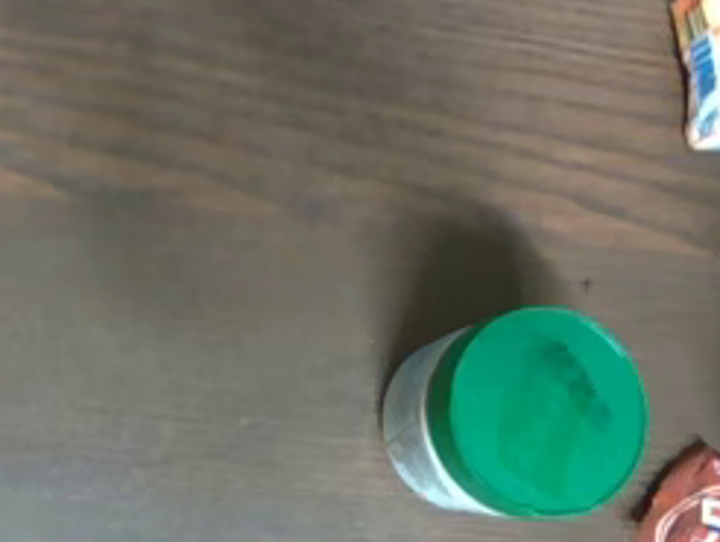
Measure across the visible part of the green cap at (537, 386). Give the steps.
Actual size ≈ 6.4 cm
Edges: (537, 309), (537, 517)
Size in pixels = 517 - 309 = 208 px
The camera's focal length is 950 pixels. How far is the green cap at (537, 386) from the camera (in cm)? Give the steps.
Distance = focal length * actual size / size in pixels = 950 * 6.4 / 208 = 29.2 cm
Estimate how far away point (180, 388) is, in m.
0.367
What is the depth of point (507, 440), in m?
0.290
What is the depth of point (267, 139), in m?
0.393
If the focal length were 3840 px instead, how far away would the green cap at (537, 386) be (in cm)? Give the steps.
Distance = focal length * actual size / size in pixels = 3840 * 6.4 / 208 = 118.2 cm
